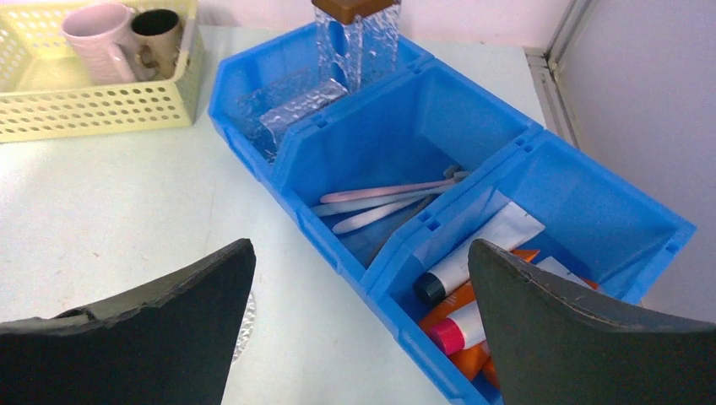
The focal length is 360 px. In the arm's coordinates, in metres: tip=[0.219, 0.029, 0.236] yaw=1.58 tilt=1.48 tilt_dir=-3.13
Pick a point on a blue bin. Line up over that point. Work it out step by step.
Blue bin: pixel (615, 236)
Where the gripper would land: (363, 360)
Offset right in the picture ≈ 0.249 m
Offset up in the picture ≈ 0.101 m
Picture right, in the arm's axes = (cos(yaw), sin(yaw)) = (cos(1.58), sin(1.58)) = (-0.009, 1.000)
Picture up, in the arm's axes = (-sin(yaw), cos(yaw)) = (-1.000, -0.009)
Move = offset right × picture right + offset up × picture up = 0.249 × (-0.009, 1.000) + 0.101 × (-1.000, -0.009) = (-0.103, 0.248) m
Goal = tip + move = (0.219, 0.029) + (-0.103, 0.248) = (0.116, 0.277) m
Distance to move = √((-0.103)² + 0.248²) = 0.269 m
Lined up already (within 0.02 m)? 0.269 ≥ 0.02, so no
